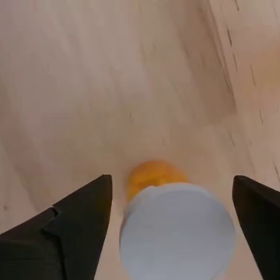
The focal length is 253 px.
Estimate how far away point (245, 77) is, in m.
0.159
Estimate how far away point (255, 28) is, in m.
0.156
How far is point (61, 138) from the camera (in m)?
0.149
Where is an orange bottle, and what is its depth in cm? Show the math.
Position in the image: (175, 224)
Edge pixels: (123, 220), (232, 220)
Size in the image = 232 - 123 = 109 px
Actual size ≈ 4.1 cm
Depth = focal length * actual size / size in the image = 253 * 4.1 / 109 = 9.5 cm
